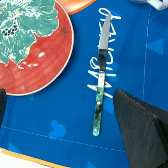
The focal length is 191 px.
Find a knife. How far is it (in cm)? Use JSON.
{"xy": [100, 81], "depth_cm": 34.7}
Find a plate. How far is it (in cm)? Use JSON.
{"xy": [21, 45], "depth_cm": 39.9}
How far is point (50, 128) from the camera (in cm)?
36.1
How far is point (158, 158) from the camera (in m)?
0.08
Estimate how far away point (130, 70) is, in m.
0.34
